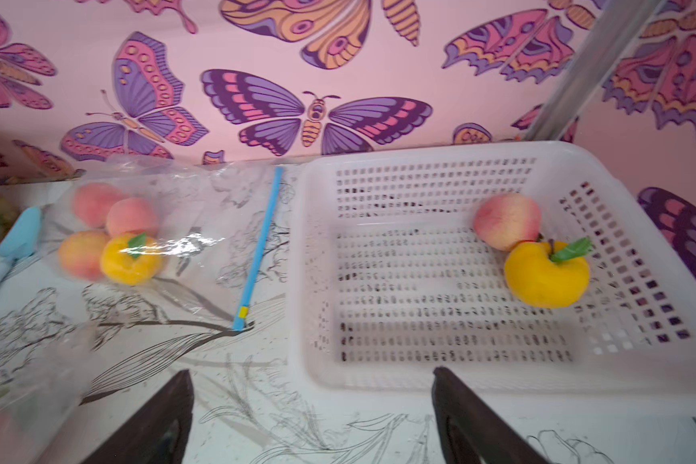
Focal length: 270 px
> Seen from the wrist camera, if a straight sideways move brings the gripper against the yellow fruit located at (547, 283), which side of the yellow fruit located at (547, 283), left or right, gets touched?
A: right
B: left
B
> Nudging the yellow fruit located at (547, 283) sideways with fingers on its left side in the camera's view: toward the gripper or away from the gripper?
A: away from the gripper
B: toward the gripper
A
